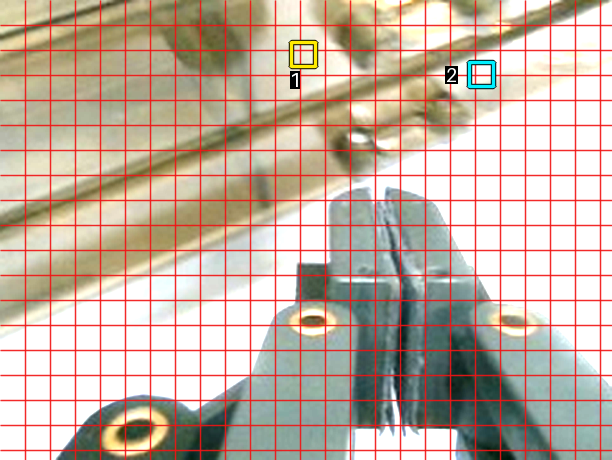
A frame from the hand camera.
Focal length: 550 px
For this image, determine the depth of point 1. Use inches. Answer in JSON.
{"result_in": 4.3}
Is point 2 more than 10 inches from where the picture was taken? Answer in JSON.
{"result": false}
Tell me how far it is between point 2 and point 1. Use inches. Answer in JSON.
{"result_in": 2.4}
